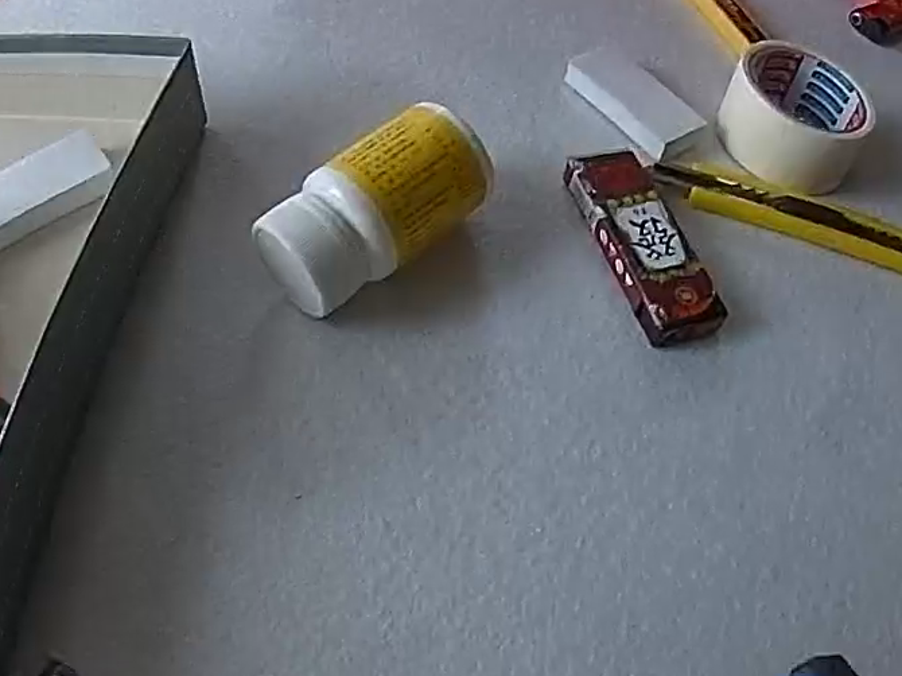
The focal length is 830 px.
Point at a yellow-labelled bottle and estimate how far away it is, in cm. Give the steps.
Location: (378, 204)
Edges: (274, 277), (476, 136)
Size in pixels = √((476 - 274)² + (277 - 136)²) = 246 px
Actual size ≈ 6.6 cm
Distance from the camera = focal length · actual size / size in pixels = 830 · 6.6 / 246 = 22.3 cm
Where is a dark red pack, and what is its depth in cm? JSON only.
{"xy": [645, 248], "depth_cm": 23.1}
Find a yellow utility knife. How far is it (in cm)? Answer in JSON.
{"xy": [831, 222], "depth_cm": 24.7}
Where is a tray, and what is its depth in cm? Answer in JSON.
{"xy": [77, 317], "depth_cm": 19.0}
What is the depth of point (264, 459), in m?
0.21
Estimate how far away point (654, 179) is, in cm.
25.3
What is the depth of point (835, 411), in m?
0.22
